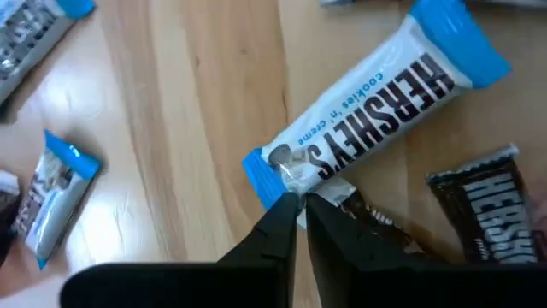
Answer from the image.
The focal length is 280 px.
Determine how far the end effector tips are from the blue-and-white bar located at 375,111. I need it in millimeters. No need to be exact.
approx. 45 mm

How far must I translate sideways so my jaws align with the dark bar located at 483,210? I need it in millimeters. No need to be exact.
right 66 mm

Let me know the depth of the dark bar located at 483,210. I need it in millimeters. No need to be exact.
approx. 101 mm

